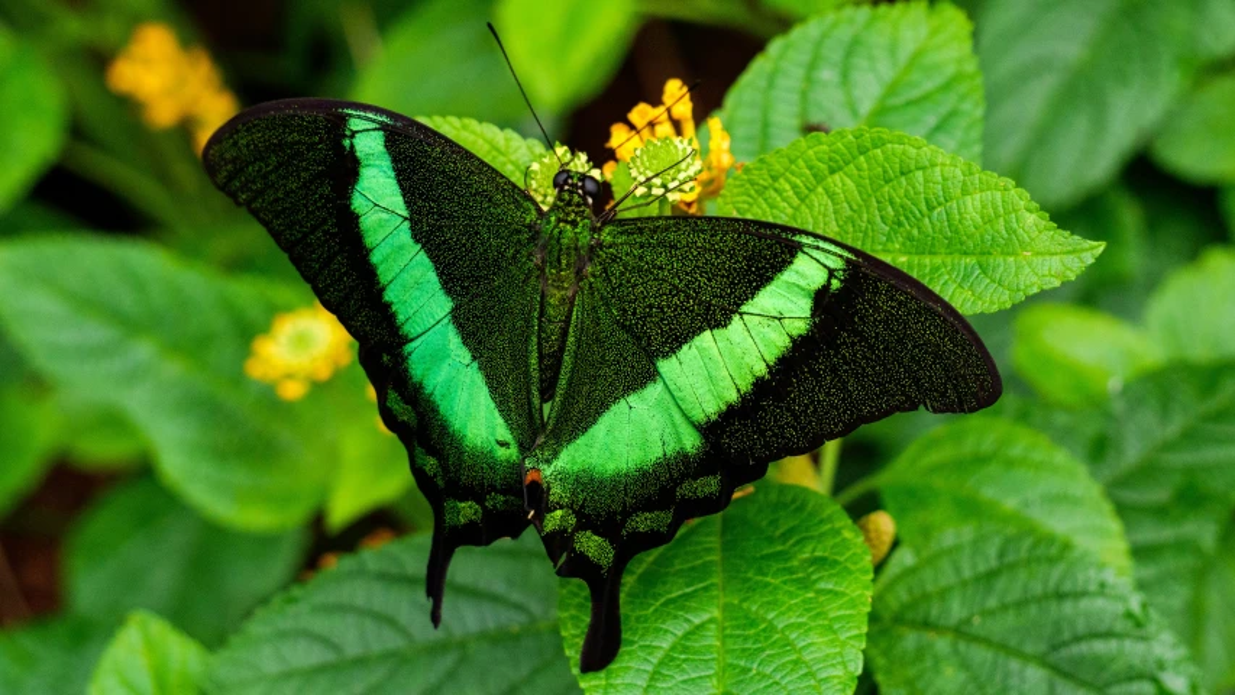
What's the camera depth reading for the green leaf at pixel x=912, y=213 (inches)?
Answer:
7.1 inches
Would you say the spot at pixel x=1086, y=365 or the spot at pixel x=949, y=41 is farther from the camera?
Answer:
The spot at pixel x=1086, y=365
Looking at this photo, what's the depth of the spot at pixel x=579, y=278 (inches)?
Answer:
7.5 inches
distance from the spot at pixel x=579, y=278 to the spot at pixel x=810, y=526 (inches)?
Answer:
1.5 inches
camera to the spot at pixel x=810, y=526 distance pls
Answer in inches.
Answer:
7.4 inches
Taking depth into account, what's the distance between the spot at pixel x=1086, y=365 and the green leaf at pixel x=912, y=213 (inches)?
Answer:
3.7 inches
